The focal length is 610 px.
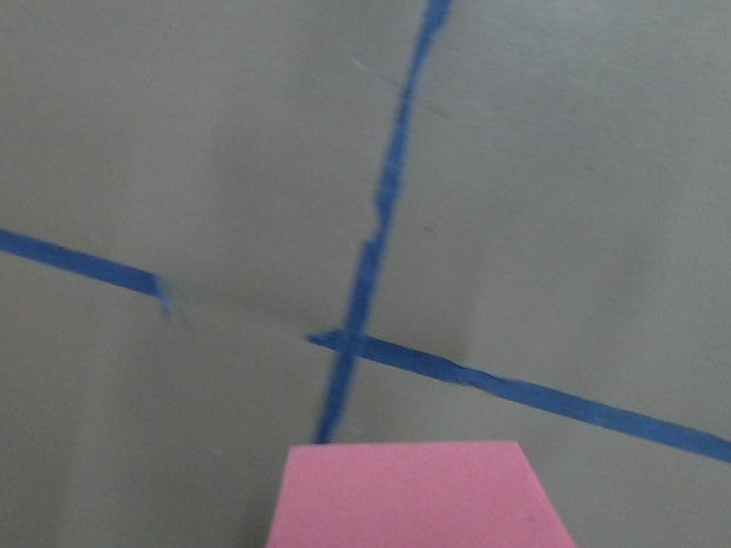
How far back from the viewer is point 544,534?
0.594ft

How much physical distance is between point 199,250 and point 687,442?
230 millimetres

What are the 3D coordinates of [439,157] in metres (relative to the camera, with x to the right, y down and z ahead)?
(0.032, -0.051, 0.267)

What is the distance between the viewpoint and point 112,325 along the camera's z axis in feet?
0.91

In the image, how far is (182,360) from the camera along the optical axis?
0.28m

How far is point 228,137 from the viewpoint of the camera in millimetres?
271

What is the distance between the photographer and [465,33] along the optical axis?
0.866 ft

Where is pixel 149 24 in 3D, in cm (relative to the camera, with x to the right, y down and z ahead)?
(-9.6, -11.1, 27.1)

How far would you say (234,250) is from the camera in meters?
0.27

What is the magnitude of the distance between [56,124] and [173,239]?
0.245 feet

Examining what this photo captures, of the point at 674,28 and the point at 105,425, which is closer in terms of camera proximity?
the point at 674,28

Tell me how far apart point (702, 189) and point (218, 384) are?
0.23 m

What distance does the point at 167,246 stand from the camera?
0.901ft

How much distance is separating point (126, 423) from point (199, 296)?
2.67 inches

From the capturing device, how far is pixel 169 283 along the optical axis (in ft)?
0.90

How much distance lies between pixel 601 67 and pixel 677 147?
0.05 meters

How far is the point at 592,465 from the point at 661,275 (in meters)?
0.09

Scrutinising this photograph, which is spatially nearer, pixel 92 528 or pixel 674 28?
pixel 674 28

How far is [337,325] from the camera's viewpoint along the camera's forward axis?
272 mm

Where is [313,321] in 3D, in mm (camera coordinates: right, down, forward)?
(-23, 21, 273)
